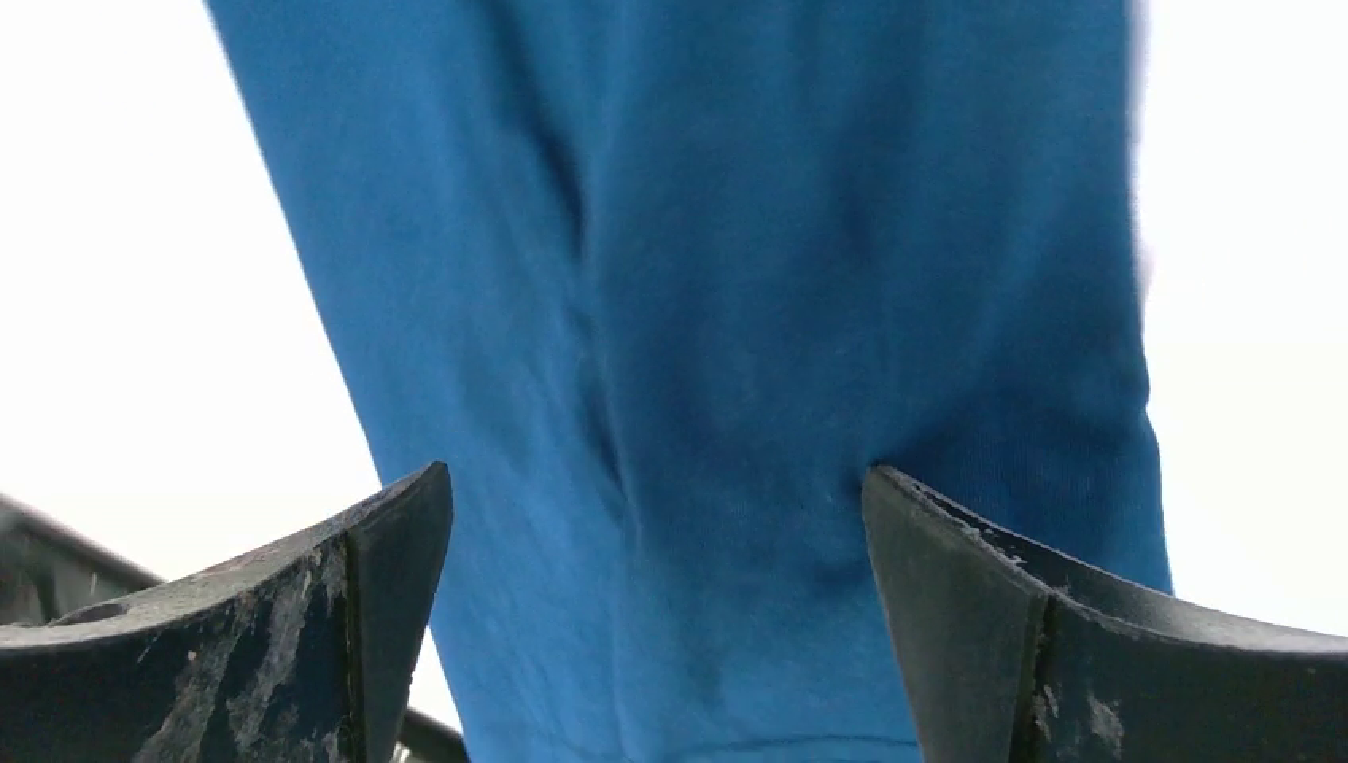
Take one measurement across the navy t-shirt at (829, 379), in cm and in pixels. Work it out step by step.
Physical span ≈ 19.4 cm
Opposite edges: (347, 381), (1146, 378)
Span in pixels = √((1146 - 347)² + (381 - 378)²) = 799 px
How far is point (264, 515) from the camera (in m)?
0.253
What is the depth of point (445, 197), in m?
0.163
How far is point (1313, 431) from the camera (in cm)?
11.6
